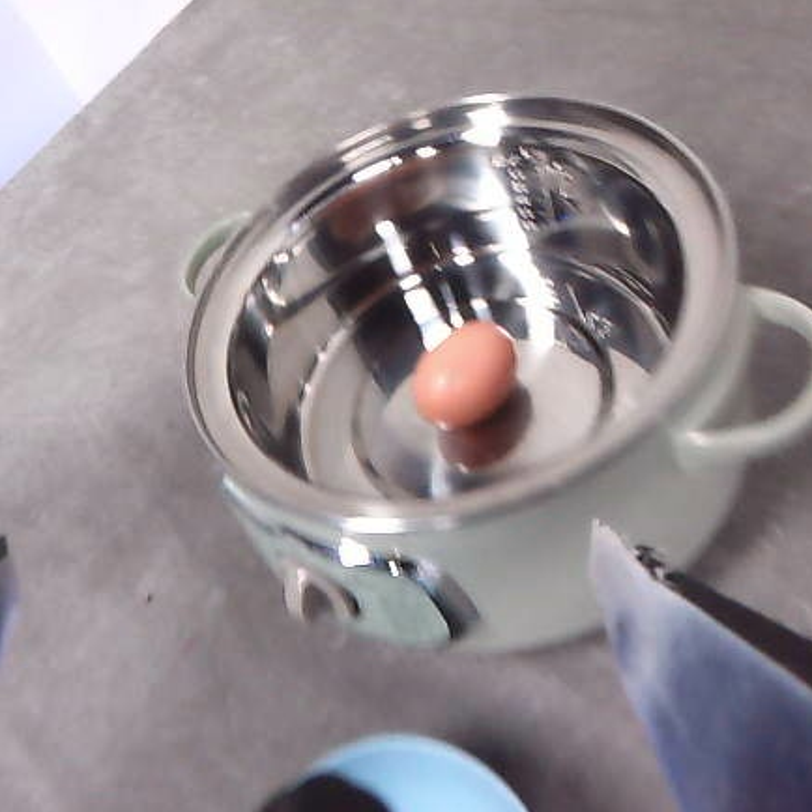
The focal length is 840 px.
### Report fingertip-to-brown egg at [466, 378] range. Use centimetres. Number only.
26.7

### Project the fingertip-to-pot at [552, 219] vector onto the approach axis: how long is it in centimetres? Number only.
30.8

### The blue plate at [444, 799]: nearer than 60 cm to the end effector's fingertips?
yes

### To get the tool pointing straight at the pot, which way do I go and by how much in centimetres? Number only. Use signs: + is right and up.
+12.0, +0.2

